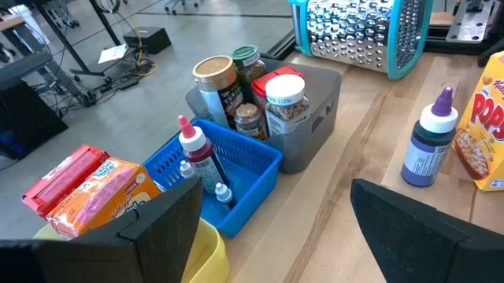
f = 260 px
<question>In a straight line, how far is the blue tray @ [249, 158] from the fingertips?</question>
<answer>About 231mm</answer>
<question>Which way must you shift to be aligned with the yellow cereal box @ [478, 144]: left or right?</question>
<answer>Right</answer>
<question>How far does the hand have to reach forward to get level with the yellow snack box @ [118, 188]?</question>
<answer>About 90mm</answer>
<question>Work out how far left or right the grey tray @ [300, 144] is from the claw.</question>
<answer>45mm to the right</answer>
